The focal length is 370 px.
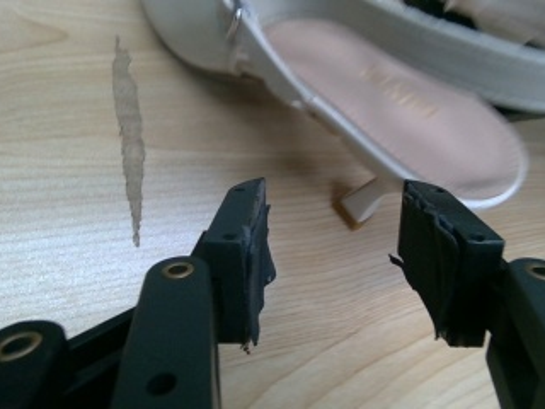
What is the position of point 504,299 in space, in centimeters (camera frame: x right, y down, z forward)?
(4.5, 1.8, 6.8)

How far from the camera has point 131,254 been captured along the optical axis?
13.5cm

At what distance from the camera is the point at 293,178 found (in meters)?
0.16

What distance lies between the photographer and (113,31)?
0.16 meters

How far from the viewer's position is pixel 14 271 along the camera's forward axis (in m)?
0.12

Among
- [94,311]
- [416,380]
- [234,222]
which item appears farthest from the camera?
[416,380]

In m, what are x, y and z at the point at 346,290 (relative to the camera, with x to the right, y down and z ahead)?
(0.031, 0.036, 0.152)

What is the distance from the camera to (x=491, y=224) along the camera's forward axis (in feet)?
0.61

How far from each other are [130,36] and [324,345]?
0.15 metres

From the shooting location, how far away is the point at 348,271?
6.09 inches

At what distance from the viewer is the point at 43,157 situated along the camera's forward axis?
0.452 feet

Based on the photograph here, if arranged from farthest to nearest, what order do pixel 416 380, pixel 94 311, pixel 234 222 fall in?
pixel 416 380 > pixel 94 311 > pixel 234 222

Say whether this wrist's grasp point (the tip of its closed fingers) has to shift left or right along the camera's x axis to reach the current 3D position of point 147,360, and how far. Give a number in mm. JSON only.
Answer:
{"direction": "left", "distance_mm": 36}

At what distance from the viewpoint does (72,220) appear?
0.13 meters

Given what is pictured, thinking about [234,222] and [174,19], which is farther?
[174,19]

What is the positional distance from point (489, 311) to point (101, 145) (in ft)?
0.46

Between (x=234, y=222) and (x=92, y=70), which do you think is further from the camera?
(x=92, y=70)

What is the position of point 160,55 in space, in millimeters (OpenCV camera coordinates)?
(-49, -66, 167)

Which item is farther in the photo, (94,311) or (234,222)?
(94,311)

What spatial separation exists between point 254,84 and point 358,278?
0.10 meters

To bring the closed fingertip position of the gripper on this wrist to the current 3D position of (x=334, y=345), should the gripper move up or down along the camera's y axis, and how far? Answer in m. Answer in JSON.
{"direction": "down", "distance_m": 0.048}

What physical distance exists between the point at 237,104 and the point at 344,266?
0.283 feet

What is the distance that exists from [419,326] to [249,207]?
0.354 feet

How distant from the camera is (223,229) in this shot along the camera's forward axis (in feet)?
0.26

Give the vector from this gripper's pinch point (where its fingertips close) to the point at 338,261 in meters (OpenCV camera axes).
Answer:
(0.010, 0.018, 0.044)

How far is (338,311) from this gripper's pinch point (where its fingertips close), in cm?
5.2

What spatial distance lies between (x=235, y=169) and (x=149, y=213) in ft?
0.13
